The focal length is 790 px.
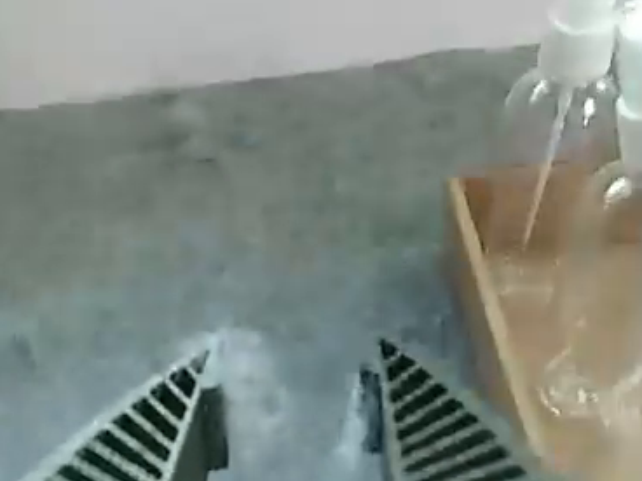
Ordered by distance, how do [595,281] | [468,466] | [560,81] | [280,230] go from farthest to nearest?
[280,230] > [595,281] > [560,81] > [468,466]

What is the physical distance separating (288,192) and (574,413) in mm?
169

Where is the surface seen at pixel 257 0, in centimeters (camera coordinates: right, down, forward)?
(-3.6, -13.3, 43.9)

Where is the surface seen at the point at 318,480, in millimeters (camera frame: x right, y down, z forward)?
(-1, 82, 271)

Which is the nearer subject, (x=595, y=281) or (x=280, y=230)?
(x=595, y=281)

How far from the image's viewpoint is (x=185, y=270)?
35.0 cm

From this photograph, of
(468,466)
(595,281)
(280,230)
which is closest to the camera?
(468,466)

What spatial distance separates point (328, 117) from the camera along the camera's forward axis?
43.5 cm

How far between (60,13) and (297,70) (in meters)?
0.139

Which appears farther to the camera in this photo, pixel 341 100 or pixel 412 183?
pixel 341 100

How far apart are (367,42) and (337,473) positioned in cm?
27.5

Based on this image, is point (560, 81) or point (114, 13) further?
point (114, 13)

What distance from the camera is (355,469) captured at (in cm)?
27.4

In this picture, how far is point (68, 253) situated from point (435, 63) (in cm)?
24.1

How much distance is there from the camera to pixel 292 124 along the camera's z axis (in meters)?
0.431

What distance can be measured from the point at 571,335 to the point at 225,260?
148 mm

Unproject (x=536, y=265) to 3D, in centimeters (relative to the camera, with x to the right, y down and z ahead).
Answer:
(9.0, 1.1, 33.9)

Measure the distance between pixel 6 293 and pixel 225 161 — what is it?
0.130 metres

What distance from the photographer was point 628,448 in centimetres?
27.7

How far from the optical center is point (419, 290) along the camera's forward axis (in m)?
0.336

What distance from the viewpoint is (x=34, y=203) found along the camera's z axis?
0.391 meters

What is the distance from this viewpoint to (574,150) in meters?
0.283

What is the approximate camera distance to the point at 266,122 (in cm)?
43.4
